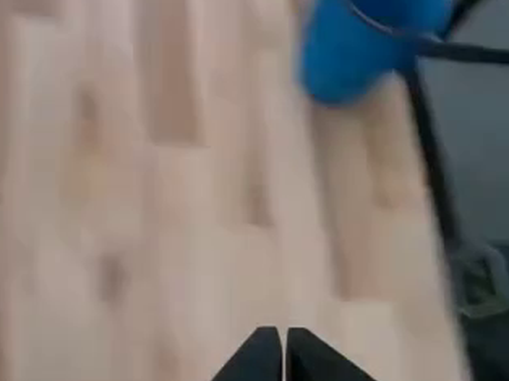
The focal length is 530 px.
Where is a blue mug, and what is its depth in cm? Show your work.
Pixel: (383, 2)
Opposite edges: (305, 34), (436, 34)
Apparent size = 436 - 305 = 131 px
Physical size ≈ 9.1 cm
Distance from the camera = focal length * physical size / apparent size = 530 * 9.1 / 131 = 36.8 cm
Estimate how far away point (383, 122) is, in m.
0.435
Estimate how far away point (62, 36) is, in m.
0.384
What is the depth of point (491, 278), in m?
0.363
